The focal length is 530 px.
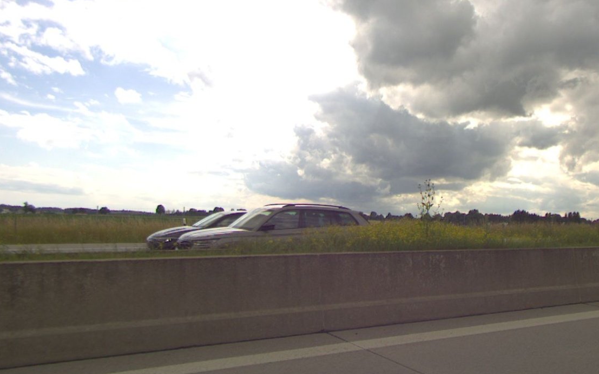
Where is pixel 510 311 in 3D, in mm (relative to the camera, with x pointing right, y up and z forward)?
(3113, -1753, 7617)

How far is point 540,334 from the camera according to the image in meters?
6.24

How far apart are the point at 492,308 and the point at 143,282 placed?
4997mm

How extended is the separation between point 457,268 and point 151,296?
14.2 feet

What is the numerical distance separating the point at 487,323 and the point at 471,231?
7.18ft

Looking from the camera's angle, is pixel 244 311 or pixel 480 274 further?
pixel 480 274

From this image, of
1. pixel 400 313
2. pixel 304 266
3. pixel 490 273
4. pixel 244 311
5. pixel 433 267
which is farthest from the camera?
pixel 490 273

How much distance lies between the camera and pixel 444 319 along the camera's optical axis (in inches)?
276

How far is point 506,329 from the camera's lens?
6334mm

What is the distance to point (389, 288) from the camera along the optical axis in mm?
7011

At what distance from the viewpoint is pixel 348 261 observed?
6.75 metres

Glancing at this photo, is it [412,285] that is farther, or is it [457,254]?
[457,254]

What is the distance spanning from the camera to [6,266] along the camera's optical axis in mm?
5039

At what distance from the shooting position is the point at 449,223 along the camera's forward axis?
932cm

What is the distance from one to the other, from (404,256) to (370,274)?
0.59 meters

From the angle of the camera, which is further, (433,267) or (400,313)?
(433,267)

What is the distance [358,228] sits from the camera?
28.5 ft

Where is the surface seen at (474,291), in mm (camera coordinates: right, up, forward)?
(2584, -1470, 7658)

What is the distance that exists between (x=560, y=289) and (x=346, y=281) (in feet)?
13.7

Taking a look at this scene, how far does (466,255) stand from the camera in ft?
25.3

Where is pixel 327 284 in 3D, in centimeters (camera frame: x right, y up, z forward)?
(36, -117, 659)

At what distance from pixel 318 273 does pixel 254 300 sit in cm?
91

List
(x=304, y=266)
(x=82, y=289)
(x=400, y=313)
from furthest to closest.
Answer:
1. (x=400, y=313)
2. (x=304, y=266)
3. (x=82, y=289)
